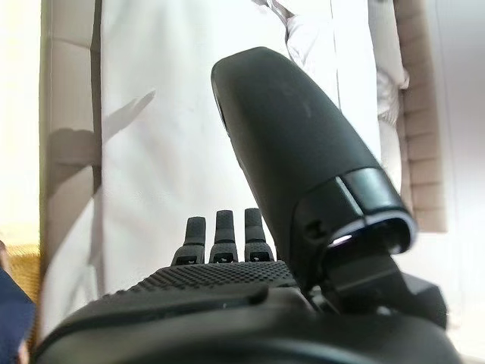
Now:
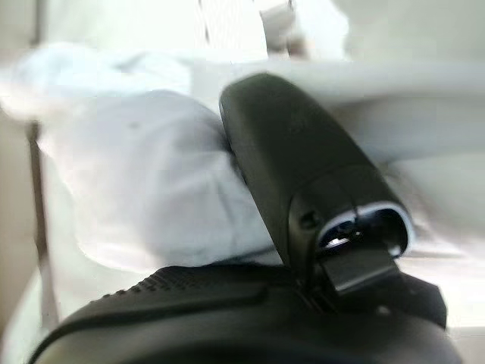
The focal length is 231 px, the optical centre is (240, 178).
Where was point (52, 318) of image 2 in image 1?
[96, 271]
